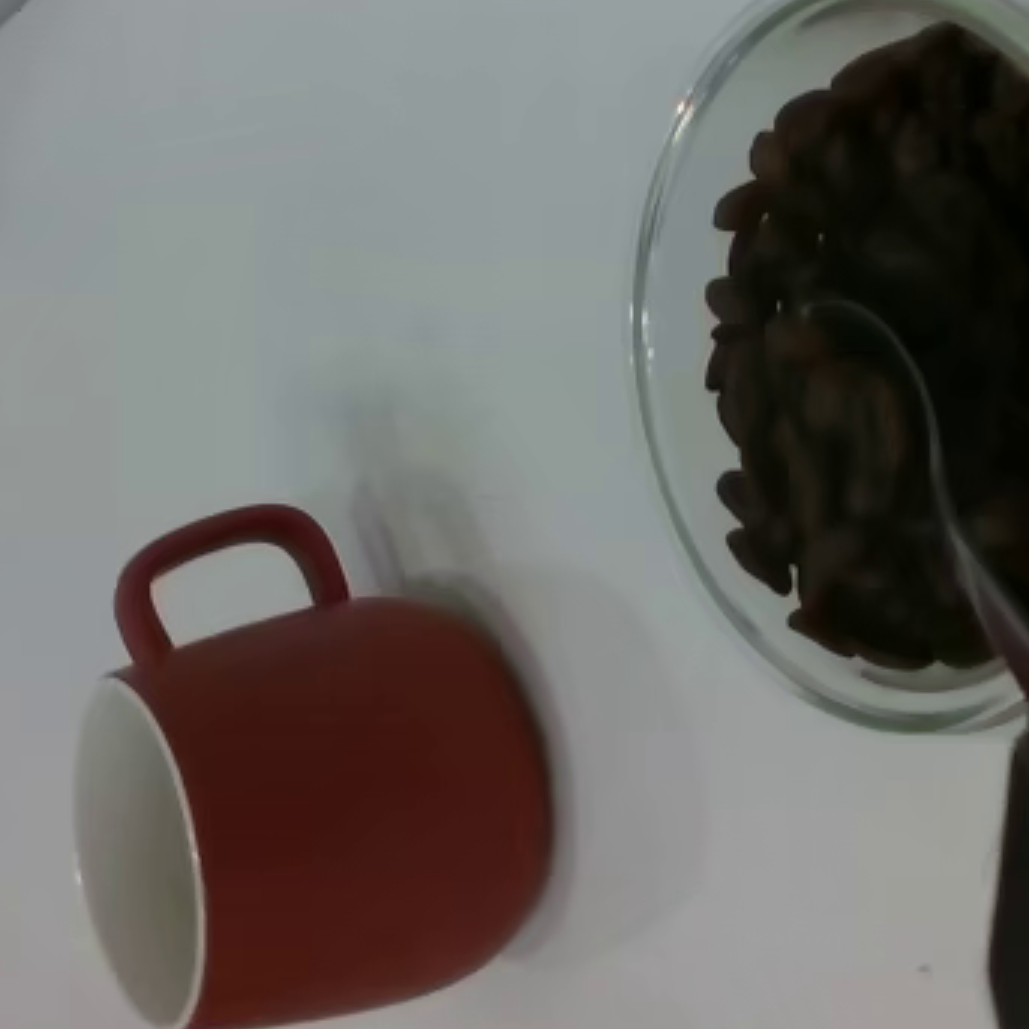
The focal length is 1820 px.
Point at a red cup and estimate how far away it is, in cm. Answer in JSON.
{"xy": [316, 814], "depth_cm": 37.8}
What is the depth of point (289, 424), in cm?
51.9
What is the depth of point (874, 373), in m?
0.221
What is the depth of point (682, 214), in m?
0.252
